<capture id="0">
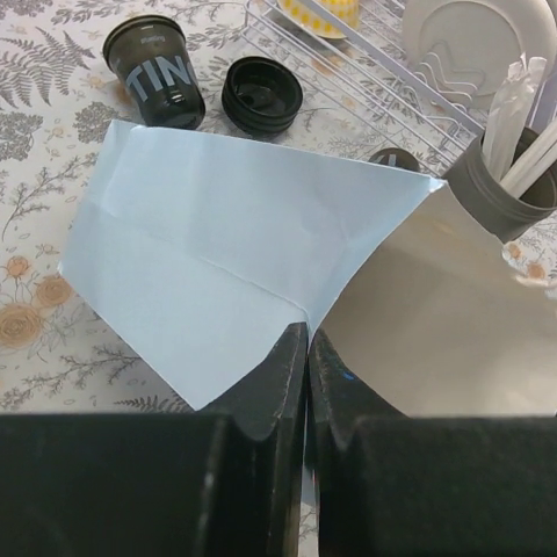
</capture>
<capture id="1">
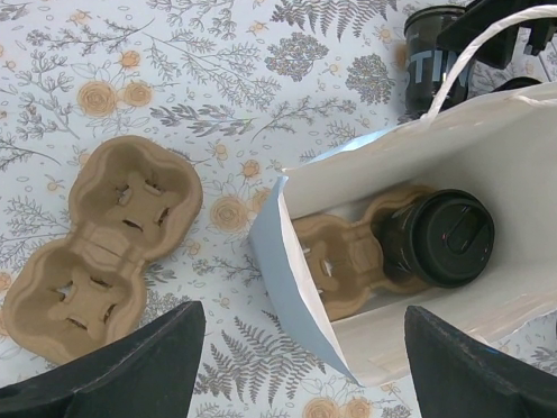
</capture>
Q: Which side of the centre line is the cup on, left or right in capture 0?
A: left
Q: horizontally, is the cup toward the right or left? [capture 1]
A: right
